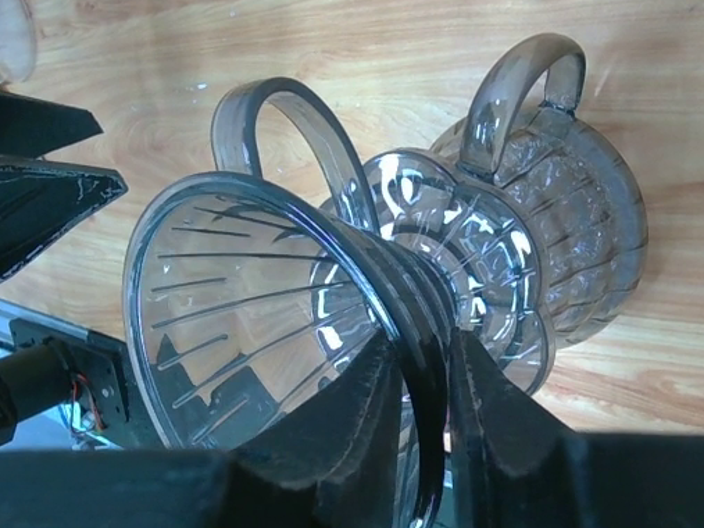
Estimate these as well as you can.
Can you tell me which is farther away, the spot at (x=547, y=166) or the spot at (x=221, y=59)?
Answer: The spot at (x=221, y=59)
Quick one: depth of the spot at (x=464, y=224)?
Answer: Approx. 7.0 inches
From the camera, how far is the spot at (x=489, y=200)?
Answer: Approx. 7.0 inches
